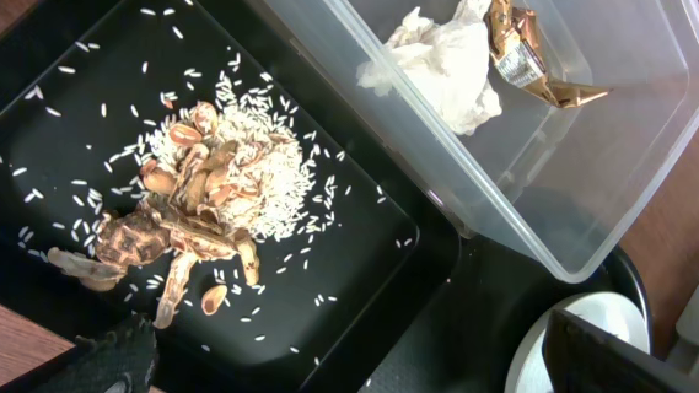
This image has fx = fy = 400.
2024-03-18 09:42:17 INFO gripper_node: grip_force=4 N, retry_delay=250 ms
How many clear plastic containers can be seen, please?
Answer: There is one clear plastic container.
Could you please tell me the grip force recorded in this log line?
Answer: 4 N
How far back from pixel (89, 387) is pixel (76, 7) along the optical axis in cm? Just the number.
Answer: 12.7
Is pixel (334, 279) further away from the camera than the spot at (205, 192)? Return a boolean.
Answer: true
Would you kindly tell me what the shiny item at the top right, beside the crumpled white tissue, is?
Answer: A gold-brown wrapper
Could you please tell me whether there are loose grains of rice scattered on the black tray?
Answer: Yes, there are.
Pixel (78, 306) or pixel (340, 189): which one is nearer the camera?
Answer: pixel (78, 306)
